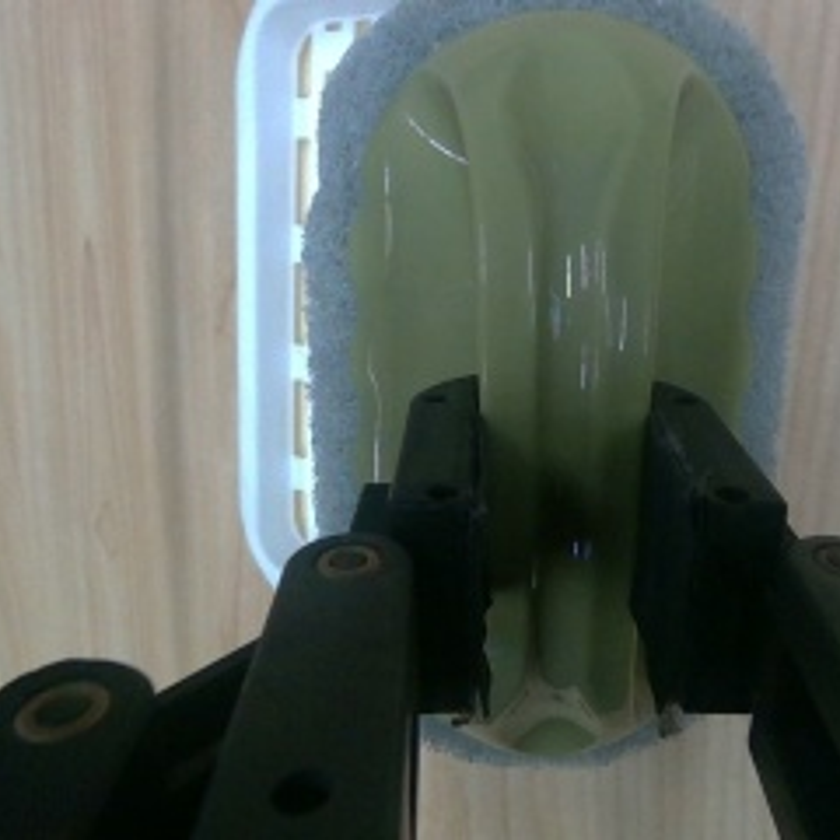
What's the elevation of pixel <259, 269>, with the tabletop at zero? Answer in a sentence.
Pixel <259, 269> is 1.9 centimetres above the tabletop.

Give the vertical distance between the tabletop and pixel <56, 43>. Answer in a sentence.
Measured up from the tabletop, pixel <56, 43> is at 0.0 centimetres.

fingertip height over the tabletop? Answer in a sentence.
The fingertips are 7.7 centimetres off the tabletop.

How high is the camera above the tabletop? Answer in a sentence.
The camera is 18.0 centimetres above the tabletop.

